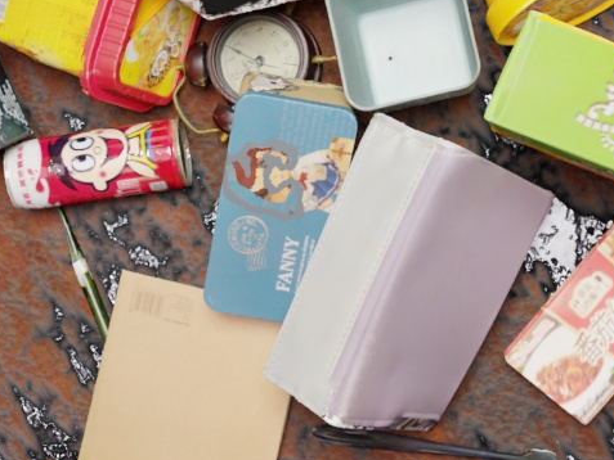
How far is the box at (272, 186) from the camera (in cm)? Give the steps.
Opposite edges: (302, 81), (261, 320)
True span ≈ 17.3 cm
Span in pixels = sqrt((302 - 261)^2 + (320 - 81)^2) = 242 px
Focal length ≈ 1180 px
Depth = focal length * true span / span in pixels = 1180 * 17.3 / 242 = 84.4 cm
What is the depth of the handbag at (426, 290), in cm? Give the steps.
Opposite edges: (466, 149), (331, 425)
True span ≈ 21.1 cm
Span in pixels = sqrt((466 - 331)^2 + (425 - 149)^2) = 307 px
Depth = focal length * true span / span in pixels = 1180 * 21.1 / 307 = 81.1 cm
